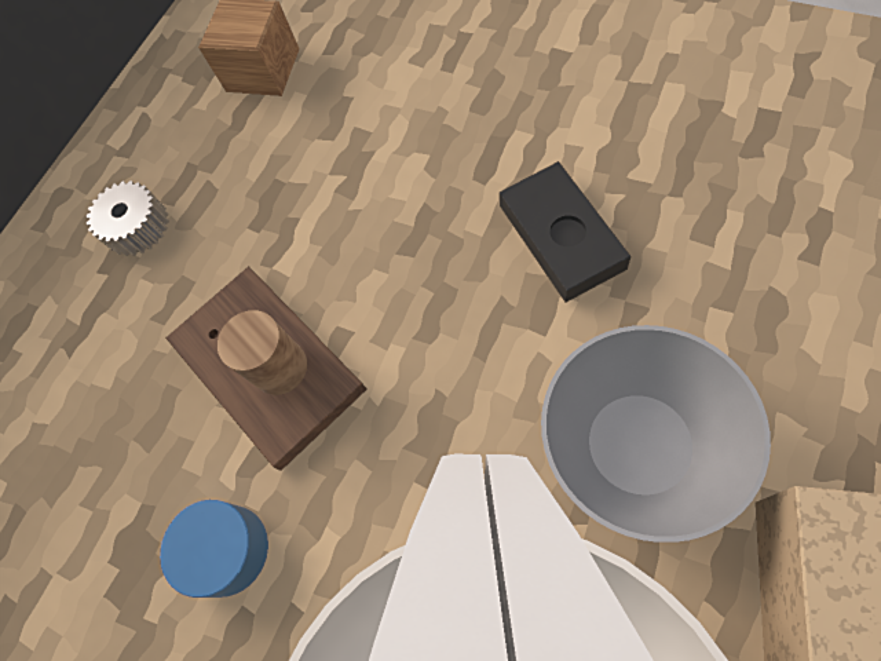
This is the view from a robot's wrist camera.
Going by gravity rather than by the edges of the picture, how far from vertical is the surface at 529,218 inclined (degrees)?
89 deg.
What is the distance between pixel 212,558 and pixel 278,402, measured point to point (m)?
0.074 metres.
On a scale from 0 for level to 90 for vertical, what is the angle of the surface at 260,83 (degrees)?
90 deg.
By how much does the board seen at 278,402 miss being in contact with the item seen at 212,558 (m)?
0.022 metres.
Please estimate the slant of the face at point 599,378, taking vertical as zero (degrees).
33 deg.
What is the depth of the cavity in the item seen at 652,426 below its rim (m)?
0.031 metres.
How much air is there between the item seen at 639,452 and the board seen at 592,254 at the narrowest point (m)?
0.041 metres.
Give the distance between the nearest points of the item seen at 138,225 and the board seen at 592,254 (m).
0.190 metres.
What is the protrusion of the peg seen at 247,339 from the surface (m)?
0.037 metres.
